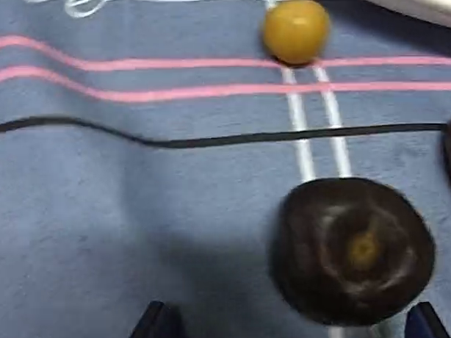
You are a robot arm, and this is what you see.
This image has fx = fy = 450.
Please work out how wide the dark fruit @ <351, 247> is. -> 4.9 cm wide.
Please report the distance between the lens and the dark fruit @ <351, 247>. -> Estimated at 12.4 cm.
